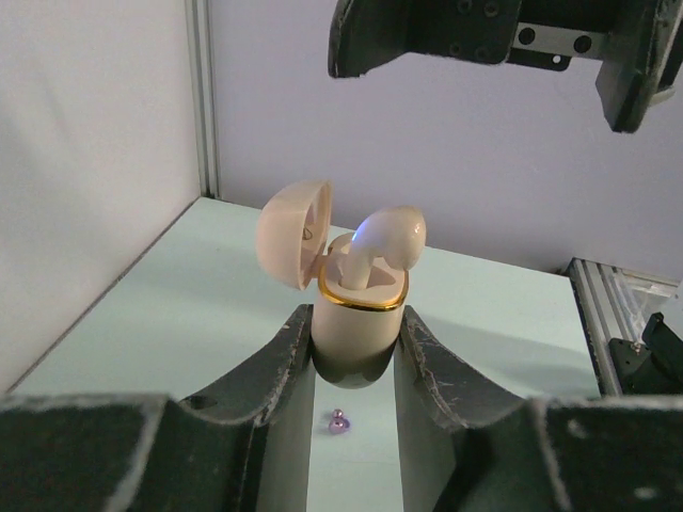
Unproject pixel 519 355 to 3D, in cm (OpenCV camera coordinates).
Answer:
(25.7, 14.4, 65.0)

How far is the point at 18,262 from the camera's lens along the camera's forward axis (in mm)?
510

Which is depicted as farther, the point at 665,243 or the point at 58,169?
the point at 665,243

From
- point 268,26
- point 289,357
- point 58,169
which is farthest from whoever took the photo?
point 268,26

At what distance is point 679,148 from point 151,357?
84.2cm

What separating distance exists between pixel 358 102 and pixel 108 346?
524 millimetres

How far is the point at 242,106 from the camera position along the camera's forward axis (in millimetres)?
819

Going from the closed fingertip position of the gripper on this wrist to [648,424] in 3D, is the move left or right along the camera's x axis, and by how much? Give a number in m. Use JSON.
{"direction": "right", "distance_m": 0.016}

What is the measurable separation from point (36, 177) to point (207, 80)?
368mm

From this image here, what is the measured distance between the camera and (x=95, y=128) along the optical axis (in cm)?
57.9

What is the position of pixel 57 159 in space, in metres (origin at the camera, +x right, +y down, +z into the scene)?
(-0.321, -0.109, 0.532)

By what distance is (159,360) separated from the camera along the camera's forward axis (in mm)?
582

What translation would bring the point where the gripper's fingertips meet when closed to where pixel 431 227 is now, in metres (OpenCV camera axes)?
(0.169, -0.074, 0.731)

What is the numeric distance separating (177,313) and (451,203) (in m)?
0.505

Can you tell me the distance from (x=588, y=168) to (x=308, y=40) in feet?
1.664

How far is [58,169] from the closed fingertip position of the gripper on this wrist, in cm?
51.9

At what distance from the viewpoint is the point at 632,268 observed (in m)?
0.841

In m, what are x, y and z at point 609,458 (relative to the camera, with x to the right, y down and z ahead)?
(0.018, 0.014, 0.030)

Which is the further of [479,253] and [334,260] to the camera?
[479,253]

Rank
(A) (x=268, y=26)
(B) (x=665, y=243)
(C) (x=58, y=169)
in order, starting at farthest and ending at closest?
(B) (x=665, y=243), (A) (x=268, y=26), (C) (x=58, y=169)

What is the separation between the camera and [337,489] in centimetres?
47.7

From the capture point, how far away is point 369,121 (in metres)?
0.786

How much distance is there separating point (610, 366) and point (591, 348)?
0.043 m

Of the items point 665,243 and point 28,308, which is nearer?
point 28,308

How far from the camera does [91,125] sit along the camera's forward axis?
0.572 metres

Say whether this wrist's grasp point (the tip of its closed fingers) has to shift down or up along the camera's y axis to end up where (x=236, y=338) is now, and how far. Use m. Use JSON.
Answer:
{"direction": "down", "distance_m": 0.091}

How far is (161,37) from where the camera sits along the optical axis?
2.201 feet
